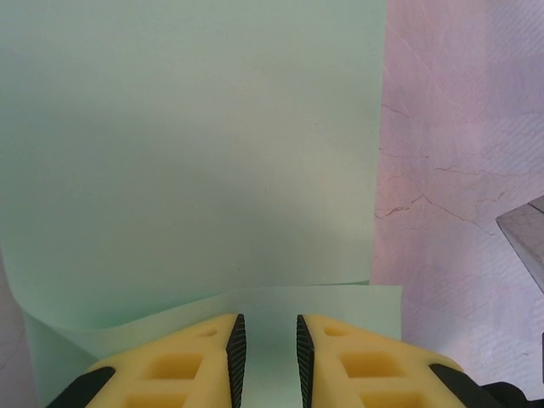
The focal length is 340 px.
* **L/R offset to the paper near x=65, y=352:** 4.3 cm to the left
